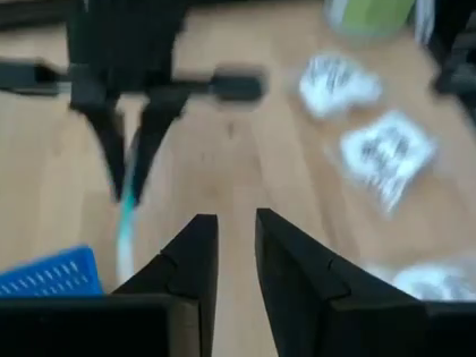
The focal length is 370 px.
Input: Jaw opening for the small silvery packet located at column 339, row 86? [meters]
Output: 0.076 meters
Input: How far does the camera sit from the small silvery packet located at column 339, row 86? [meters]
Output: 0.394 meters
